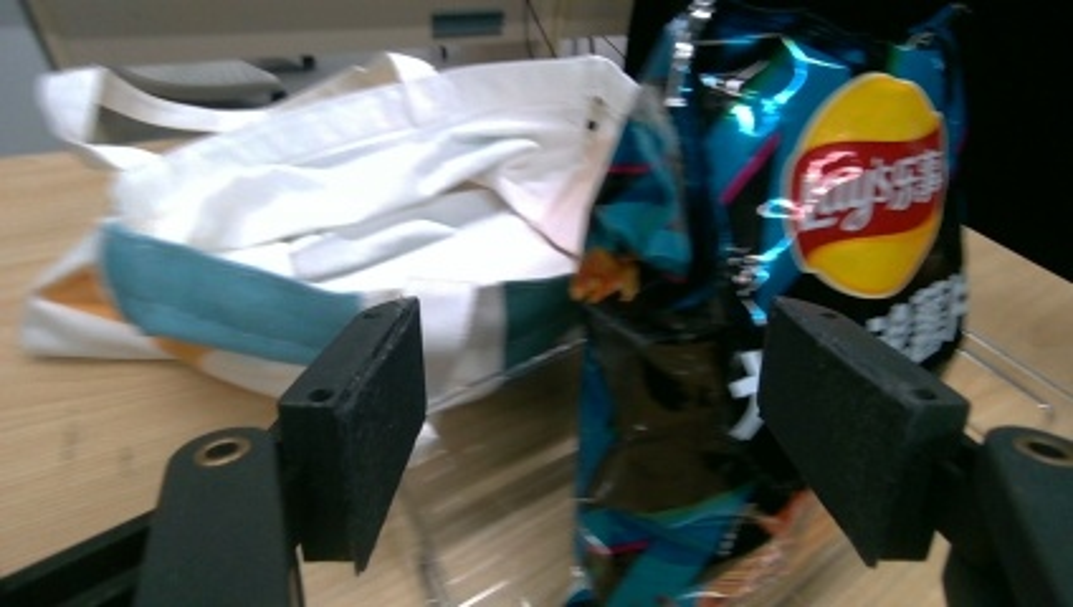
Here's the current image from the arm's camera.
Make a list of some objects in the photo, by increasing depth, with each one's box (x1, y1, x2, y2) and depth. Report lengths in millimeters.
1. black chip bag: [569, 0, 967, 604], 143 mm
2. clear plastic container: [304, 235, 1073, 607], 235 mm
3. white tote bag: [23, 56, 635, 407], 306 mm

